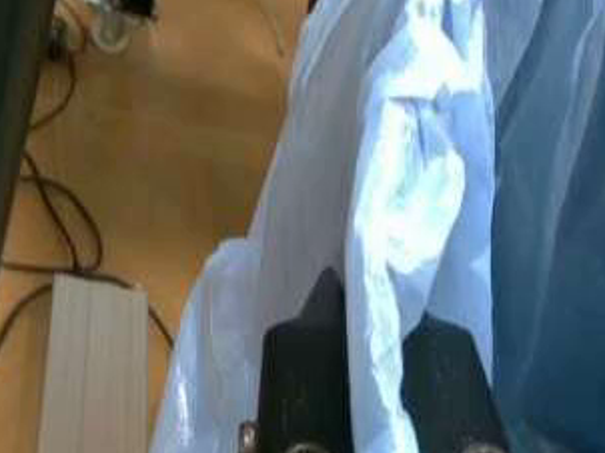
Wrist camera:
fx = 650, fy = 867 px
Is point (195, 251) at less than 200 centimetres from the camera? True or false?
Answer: True
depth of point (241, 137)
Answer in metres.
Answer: 1.348
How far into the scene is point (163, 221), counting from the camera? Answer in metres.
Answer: 1.111
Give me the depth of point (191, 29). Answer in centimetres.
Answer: 149.4
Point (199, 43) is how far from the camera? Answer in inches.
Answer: 58.1
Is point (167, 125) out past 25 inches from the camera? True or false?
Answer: True
